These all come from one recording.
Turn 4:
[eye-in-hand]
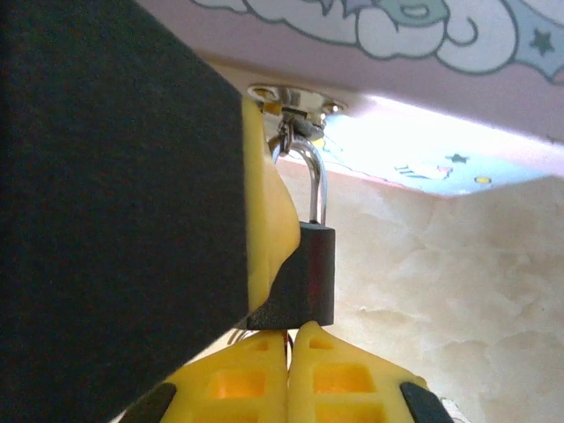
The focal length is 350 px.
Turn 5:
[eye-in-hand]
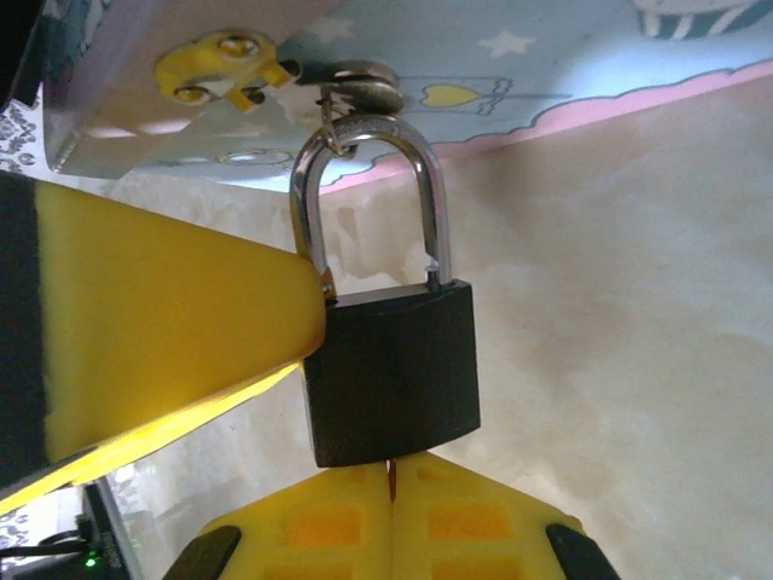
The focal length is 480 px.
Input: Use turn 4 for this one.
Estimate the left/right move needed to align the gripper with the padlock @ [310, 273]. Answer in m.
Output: 0.007 to the right
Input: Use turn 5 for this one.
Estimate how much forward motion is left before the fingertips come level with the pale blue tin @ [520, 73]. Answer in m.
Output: 0.007
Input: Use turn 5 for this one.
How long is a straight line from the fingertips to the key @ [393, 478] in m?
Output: 0.015
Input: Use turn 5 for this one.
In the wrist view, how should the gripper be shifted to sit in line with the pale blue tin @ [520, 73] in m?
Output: 0.019 to the right; 0.072 up
